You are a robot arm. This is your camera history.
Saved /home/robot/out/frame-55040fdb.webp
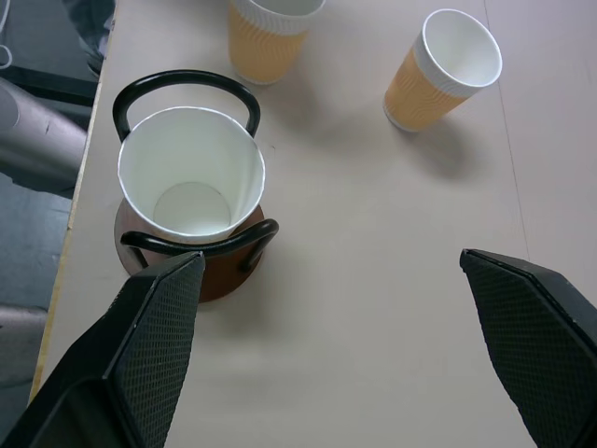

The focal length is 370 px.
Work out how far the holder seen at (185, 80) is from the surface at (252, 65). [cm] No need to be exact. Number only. 14
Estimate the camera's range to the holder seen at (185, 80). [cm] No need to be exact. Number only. 17
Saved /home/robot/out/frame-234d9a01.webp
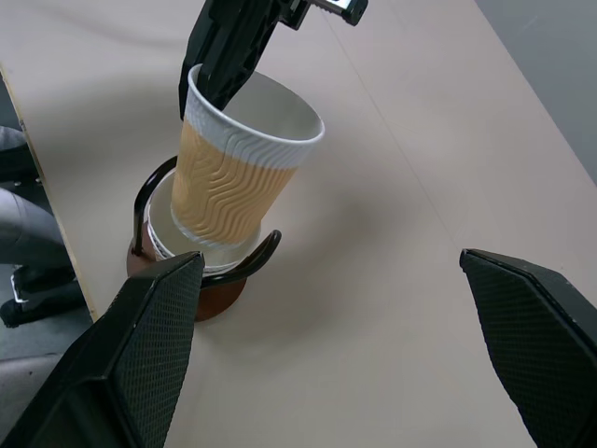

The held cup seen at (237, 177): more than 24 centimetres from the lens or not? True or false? false
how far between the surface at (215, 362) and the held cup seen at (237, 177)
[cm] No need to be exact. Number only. 19
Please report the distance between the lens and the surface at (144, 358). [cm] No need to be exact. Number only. 7
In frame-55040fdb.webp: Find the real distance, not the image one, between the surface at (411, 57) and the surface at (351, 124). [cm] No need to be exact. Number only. 7
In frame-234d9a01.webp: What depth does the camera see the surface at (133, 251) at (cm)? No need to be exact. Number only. 32
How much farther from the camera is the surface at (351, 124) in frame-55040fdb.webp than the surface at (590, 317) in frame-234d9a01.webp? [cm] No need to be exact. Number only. 28
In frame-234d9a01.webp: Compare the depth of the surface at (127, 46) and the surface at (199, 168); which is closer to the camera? surface at (199, 168)
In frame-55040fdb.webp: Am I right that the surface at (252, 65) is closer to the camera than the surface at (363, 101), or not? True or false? true
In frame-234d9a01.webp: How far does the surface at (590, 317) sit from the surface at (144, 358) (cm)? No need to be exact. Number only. 8
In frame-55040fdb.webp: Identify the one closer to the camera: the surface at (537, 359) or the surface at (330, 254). surface at (537, 359)
